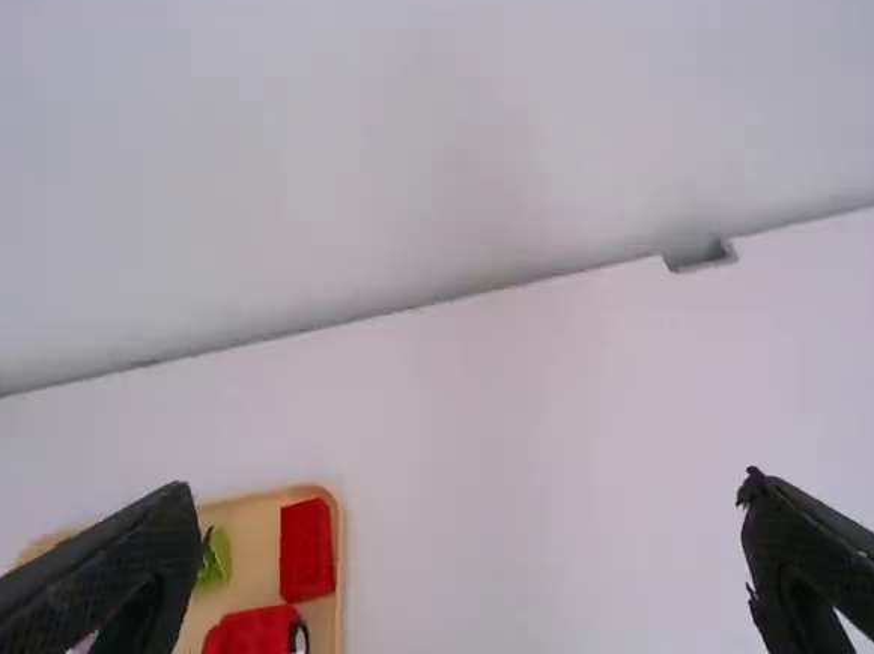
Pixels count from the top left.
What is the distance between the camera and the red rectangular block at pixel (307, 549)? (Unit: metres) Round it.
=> The camera is 0.41 m from the red rectangular block at pixel (307, 549).
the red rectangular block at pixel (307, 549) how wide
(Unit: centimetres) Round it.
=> Looks like 4 cm.
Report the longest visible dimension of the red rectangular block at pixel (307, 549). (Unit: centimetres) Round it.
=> I make the red rectangular block at pixel (307, 549) about 7 cm.
